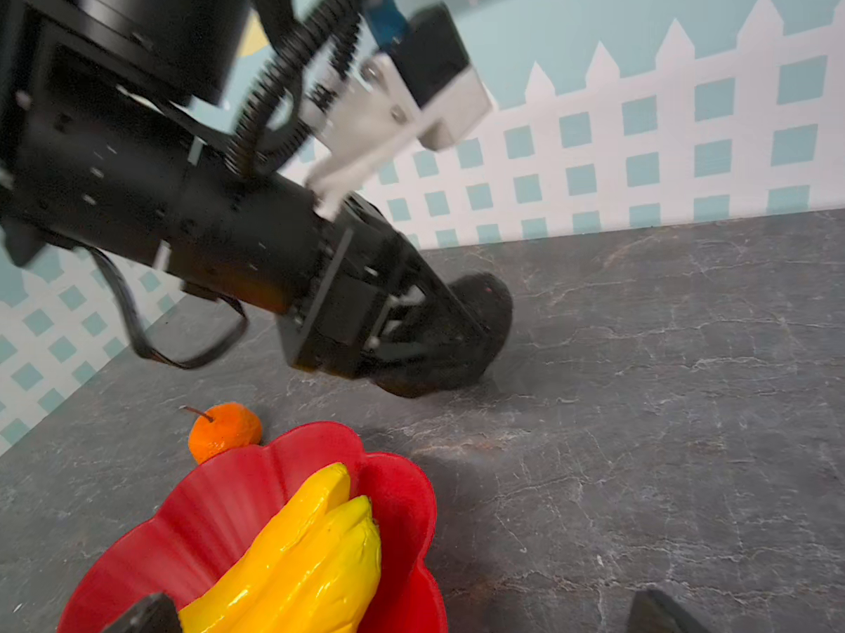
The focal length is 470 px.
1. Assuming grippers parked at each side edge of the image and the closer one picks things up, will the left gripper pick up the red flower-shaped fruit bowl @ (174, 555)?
Yes
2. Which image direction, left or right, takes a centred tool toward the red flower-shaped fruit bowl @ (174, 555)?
Left
